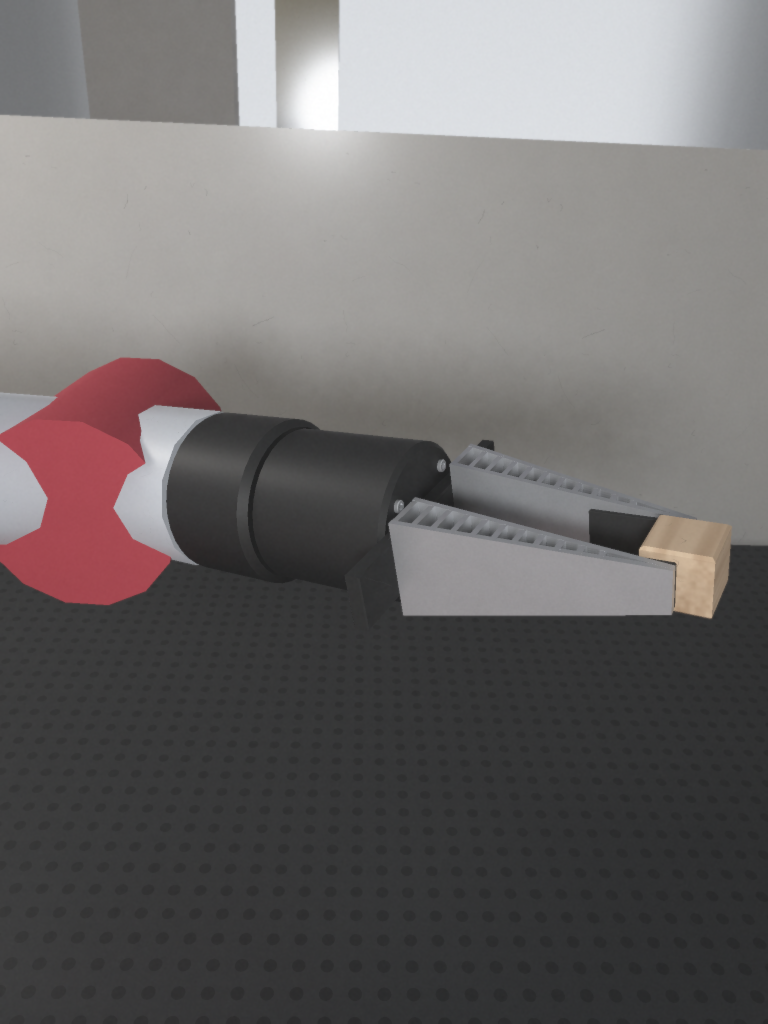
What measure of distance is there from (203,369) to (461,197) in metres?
0.300

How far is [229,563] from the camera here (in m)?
0.326

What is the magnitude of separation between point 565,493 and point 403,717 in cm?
36.0

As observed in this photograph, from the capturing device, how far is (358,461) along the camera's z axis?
0.957 ft

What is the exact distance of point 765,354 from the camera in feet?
2.629

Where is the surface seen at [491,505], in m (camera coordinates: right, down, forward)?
(0.041, -0.002, 0.301)

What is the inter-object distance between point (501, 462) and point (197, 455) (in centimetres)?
12.3

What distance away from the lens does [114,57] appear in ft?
9.872

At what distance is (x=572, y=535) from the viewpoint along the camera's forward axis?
0.289 meters

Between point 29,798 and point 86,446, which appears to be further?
point 29,798

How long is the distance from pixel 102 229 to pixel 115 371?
412 millimetres

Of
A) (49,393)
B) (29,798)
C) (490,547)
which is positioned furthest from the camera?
(49,393)

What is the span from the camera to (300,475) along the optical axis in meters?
0.299

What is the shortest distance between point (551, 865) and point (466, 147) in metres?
0.591

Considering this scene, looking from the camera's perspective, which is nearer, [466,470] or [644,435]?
[466,470]

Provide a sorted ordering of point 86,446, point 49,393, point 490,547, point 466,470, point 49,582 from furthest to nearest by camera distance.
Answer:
point 49,393 > point 49,582 > point 86,446 > point 466,470 > point 490,547

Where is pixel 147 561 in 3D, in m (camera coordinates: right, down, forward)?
(-0.107, 0.022, 0.356)

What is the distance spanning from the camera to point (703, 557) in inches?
9.41

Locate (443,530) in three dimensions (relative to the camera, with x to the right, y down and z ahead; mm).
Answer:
(20, 6, 263)

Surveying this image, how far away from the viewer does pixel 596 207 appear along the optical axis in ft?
2.416

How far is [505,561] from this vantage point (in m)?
0.260

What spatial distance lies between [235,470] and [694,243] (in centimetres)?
61.5

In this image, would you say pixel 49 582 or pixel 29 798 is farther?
pixel 29 798
